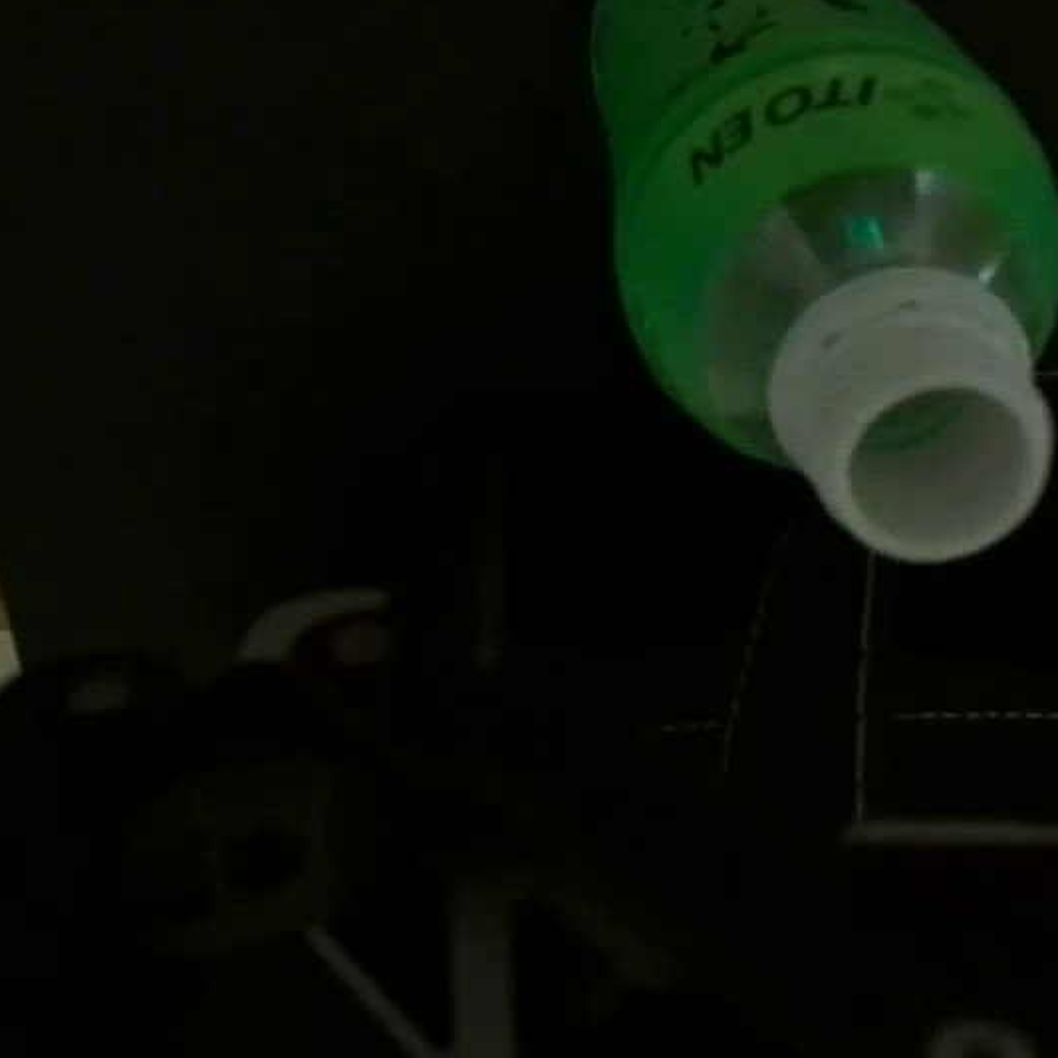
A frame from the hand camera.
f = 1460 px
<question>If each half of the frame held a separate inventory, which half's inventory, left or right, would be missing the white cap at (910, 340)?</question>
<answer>left</answer>
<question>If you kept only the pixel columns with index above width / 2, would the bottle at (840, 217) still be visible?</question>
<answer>yes</answer>
